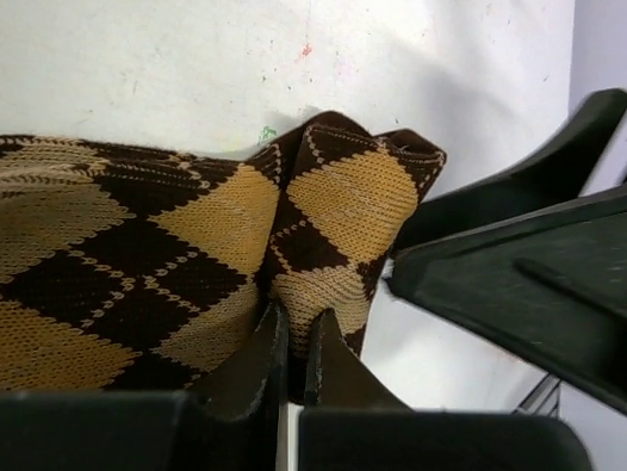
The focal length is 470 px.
What distance separates the surface at <590, 321> from the camera? In cm, please. 12.9 cm.
Checking: how far is the surface at <187, 323> from my camera right now? In cm, please. 13.0 cm.
The surface at <552, 365> nearer to the lens than the surface at <459, 18>? Return a boolean. True
What depth does the camera see the surface at <426, 247> at? In cm, please. 12.9 cm.
How far away from the viewer does the surface at <595, 251> sit? In cm, please. 12.6 cm.
From the camera, how far is the surface at <486, 338>? In cm, please. 13.0 cm.
What's the as-the-crow-flies distance from the surface at <552, 365> to the surface at <595, 251>? In cm, please. 3.4 cm.
